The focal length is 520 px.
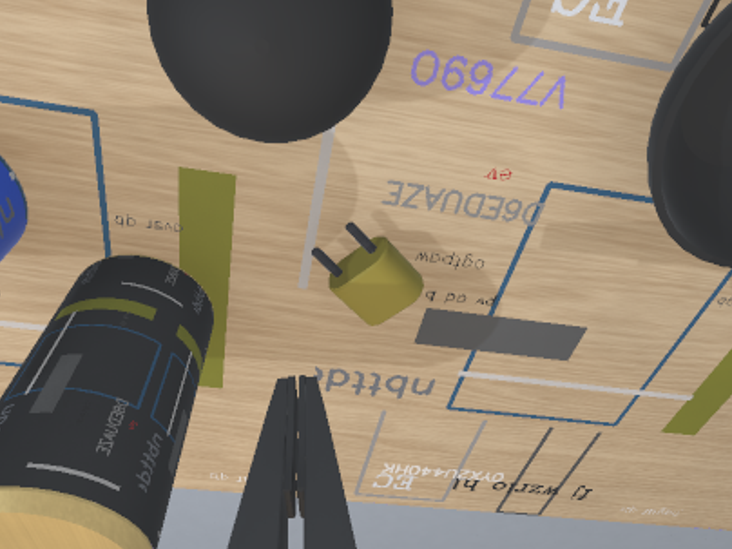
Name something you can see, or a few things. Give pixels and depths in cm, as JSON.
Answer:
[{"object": "ball", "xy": [270, 28], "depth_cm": 11.8}, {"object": "plug", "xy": [372, 278], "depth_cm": 21.9}, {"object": "can", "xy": [80, 444], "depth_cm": 14.7}]

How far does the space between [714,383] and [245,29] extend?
0.32 m

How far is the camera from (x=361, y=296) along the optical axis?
0.22 metres

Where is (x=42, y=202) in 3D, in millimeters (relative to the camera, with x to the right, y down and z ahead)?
(-136, -31, 210)

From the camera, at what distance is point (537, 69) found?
0.643ft

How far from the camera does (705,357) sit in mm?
293

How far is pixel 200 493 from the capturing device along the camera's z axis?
1.84m

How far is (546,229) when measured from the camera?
237mm

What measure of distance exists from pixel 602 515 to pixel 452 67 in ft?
1.13

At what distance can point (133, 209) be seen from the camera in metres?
0.21

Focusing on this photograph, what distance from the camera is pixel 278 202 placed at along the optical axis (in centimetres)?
21.9

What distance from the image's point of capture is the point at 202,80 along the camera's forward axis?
0.13 meters

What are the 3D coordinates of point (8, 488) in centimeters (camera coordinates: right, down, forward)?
(-9.6, 5.7, 13.2)
